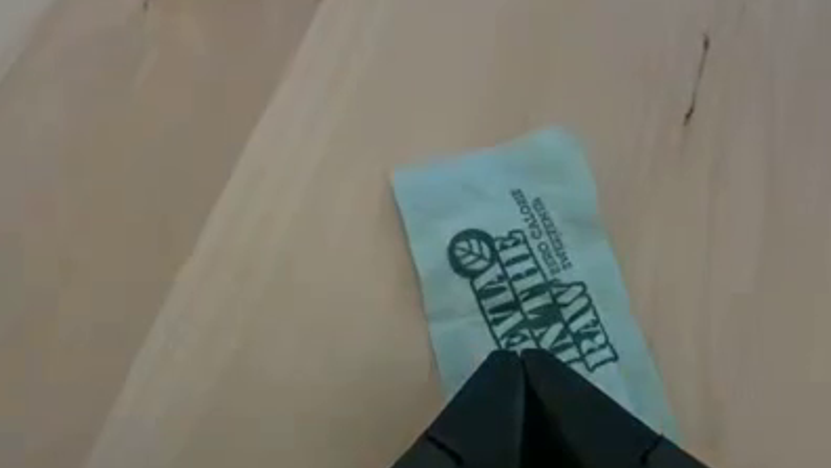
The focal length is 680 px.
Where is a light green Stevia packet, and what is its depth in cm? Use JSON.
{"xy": [517, 257], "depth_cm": 12.0}
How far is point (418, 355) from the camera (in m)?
0.113
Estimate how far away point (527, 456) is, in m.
0.086
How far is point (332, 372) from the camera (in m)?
0.112
